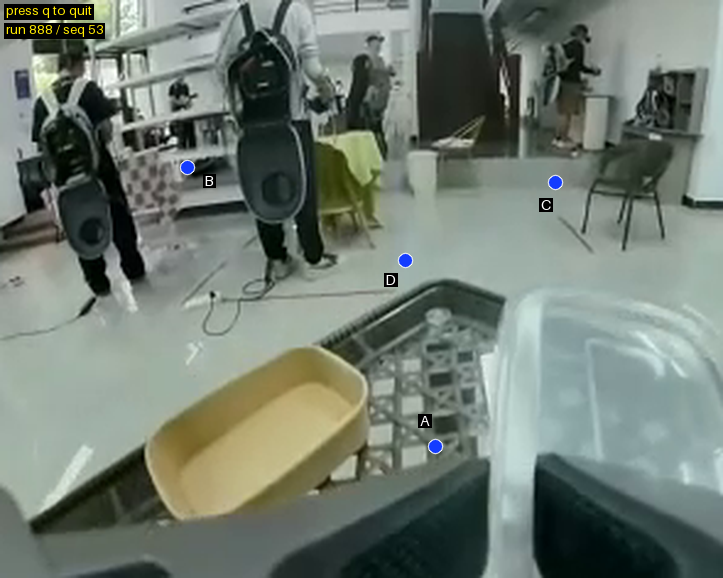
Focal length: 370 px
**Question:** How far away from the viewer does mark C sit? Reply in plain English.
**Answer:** From the lens, mark C is about 11.5ft away.

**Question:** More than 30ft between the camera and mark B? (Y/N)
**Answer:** N.

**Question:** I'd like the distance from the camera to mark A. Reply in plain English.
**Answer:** Seen from the camera, mark A lies at a depth of 1.0ft.

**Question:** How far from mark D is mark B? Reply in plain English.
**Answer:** Mark D lies at a distance from mark B of about 11.5ft.

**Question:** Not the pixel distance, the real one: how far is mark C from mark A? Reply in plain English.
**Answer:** Between mark C and mark A, the distance is 13.1ft.

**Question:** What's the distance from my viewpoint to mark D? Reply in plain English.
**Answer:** The camera sees mark D at a depth of 7.3ft.

